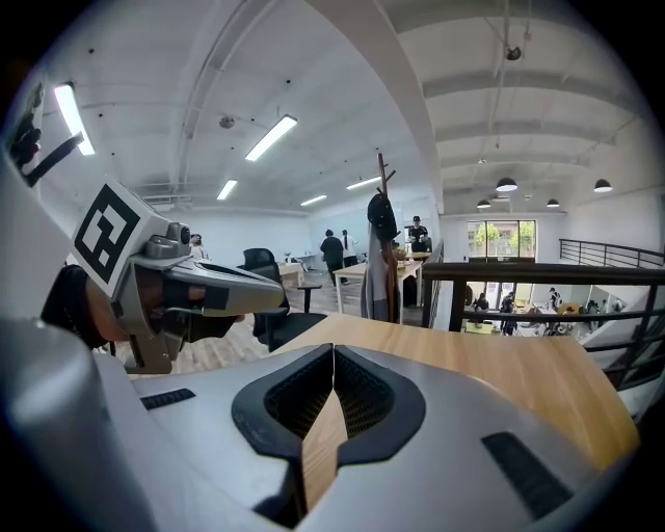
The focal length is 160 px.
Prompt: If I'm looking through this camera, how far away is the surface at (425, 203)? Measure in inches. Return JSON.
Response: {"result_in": 167.1}

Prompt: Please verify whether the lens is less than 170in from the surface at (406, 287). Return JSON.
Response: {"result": true}

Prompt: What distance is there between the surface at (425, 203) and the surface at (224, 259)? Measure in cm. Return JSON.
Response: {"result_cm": 638.5}

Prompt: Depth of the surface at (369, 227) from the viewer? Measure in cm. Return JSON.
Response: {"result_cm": 101.5}

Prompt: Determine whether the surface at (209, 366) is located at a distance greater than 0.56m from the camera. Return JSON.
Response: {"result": true}

